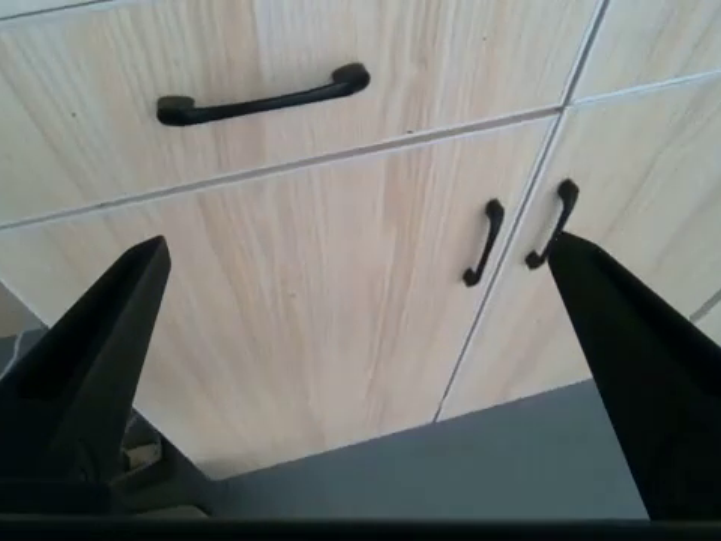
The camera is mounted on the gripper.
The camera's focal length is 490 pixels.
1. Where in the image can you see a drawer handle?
[265, 104]
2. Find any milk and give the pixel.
no milk visible
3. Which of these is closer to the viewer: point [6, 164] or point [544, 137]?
point [6, 164]
